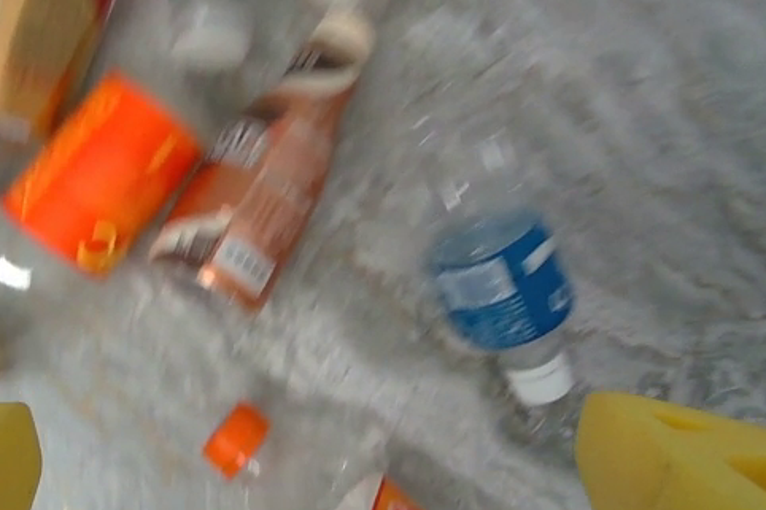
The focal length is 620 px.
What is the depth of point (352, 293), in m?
0.327
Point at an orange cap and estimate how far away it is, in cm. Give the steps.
Position in the image: (240, 436)
Edges: (215, 465), (260, 412)
Span in the image = sqrt((260 - 215)^2 + (465 - 412)^2) = 70 px
Real span: about 3.0 cm
Distance = focal length * real span / span in the image = 620 * 3.0 / 70 = 26.6 cm
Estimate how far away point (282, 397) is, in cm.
31.1
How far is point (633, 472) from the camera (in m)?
0.079
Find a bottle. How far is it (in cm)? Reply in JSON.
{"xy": [495, 269], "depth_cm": 27.5}
